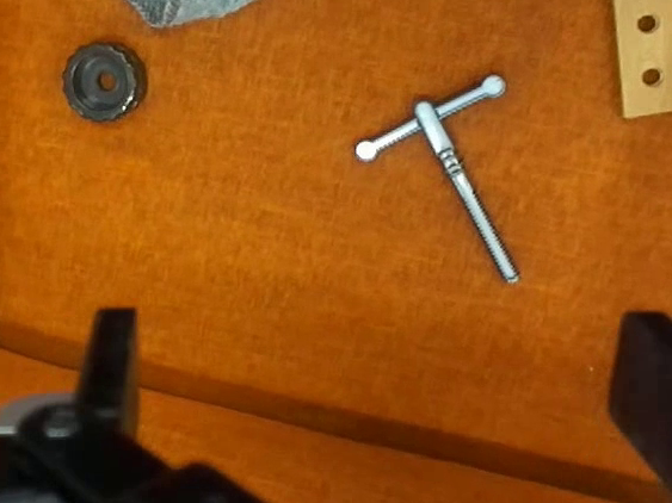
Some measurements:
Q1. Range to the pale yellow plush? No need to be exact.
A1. pale yellow plush not visible

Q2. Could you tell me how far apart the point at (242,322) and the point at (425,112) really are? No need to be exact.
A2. about 22 cm

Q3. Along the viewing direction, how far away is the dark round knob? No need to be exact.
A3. about 68 cm

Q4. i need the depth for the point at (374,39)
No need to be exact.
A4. about 66 cm

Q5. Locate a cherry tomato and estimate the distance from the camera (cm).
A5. not in this picture

